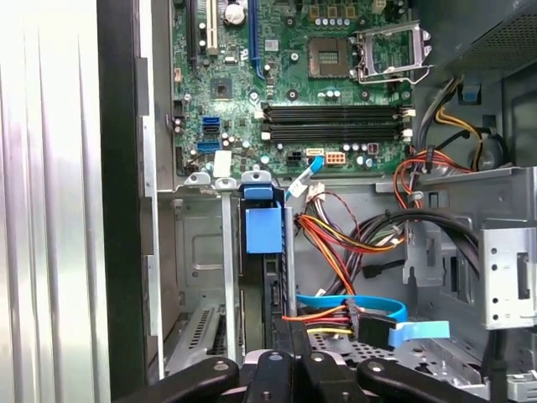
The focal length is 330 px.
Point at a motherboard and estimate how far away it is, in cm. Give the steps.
Location: (273, 88)
Edges: (174, 88), (410, 88)
Size in the image = 410 - 174 = 236 px
Physical size ~ 24.3 cm
Depth = focal length * physical size / size in the image = 330 * 24.3 / 236 = 34.0 cm
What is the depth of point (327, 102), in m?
0.339
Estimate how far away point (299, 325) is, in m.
0.151
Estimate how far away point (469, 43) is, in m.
0.266
